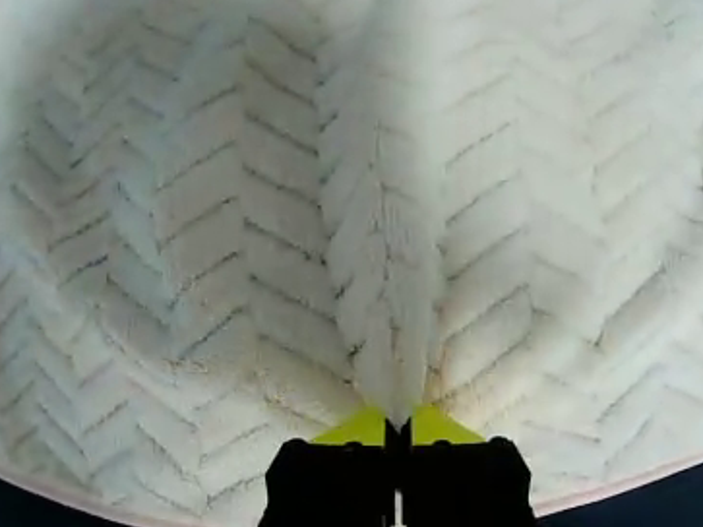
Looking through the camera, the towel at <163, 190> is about 129 mm away.
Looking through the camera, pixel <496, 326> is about 104 mm away.
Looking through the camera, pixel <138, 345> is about 120 mm away.
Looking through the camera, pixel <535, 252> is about 108 mm away.
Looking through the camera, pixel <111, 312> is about 124 mm away.
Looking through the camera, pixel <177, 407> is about 116 mm away.
